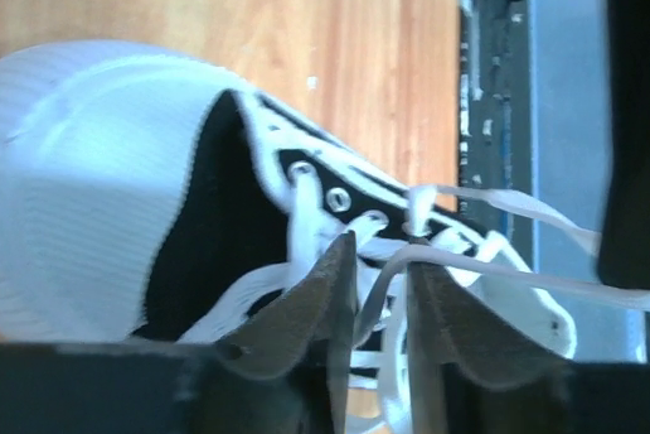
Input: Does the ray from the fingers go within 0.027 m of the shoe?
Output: No
